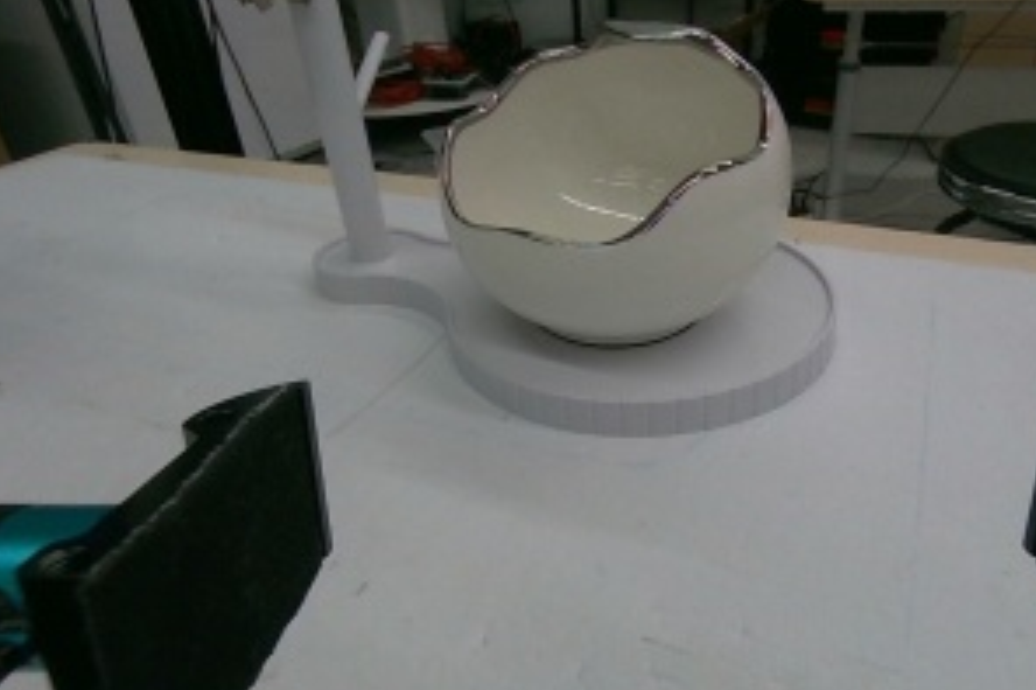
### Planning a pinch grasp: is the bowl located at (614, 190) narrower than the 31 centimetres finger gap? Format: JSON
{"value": true}

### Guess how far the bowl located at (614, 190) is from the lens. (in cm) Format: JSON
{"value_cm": 32.5}

